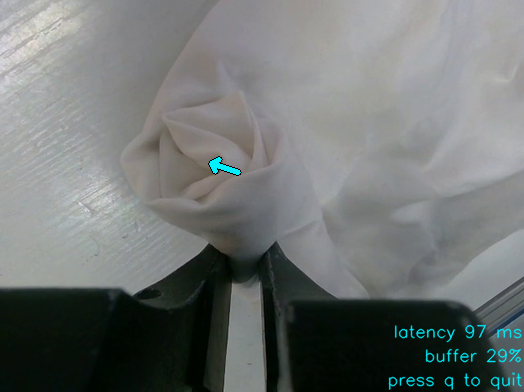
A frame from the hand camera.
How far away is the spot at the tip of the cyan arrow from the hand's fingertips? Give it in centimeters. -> 3.8 cm
